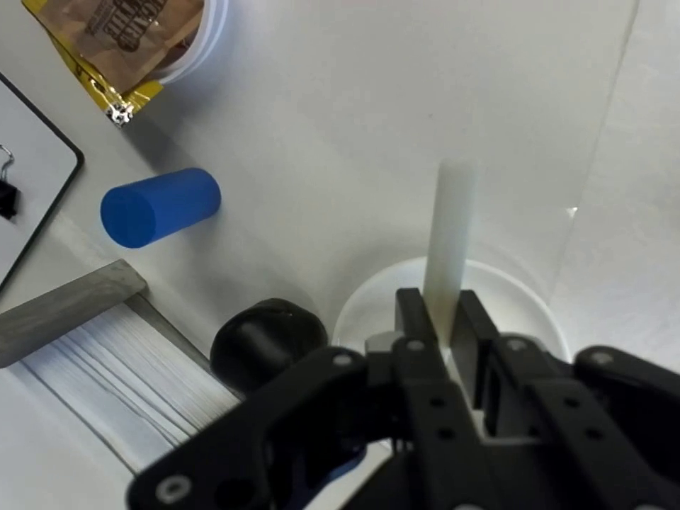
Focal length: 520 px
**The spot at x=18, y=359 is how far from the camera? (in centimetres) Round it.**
I'd say 24 cm.

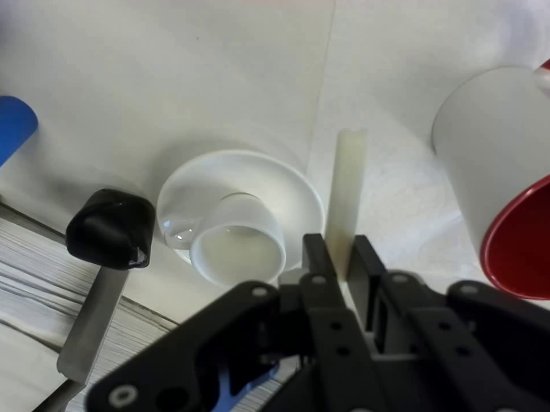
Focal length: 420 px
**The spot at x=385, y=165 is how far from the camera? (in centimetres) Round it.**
I'd say 29 cm.

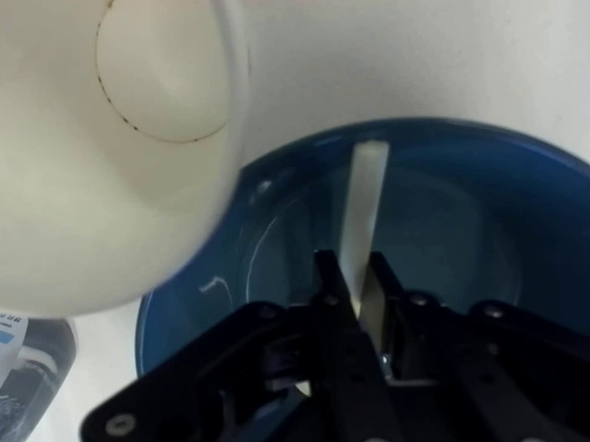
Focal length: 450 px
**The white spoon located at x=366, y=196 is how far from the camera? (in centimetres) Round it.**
I'd say 15 cm.

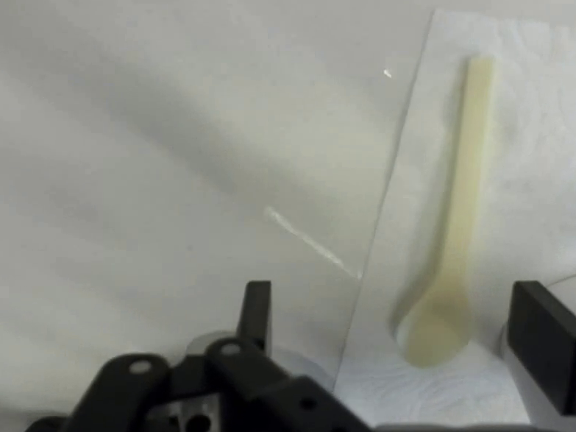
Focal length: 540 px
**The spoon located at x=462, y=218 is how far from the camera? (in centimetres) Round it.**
I'd say 22 cm.

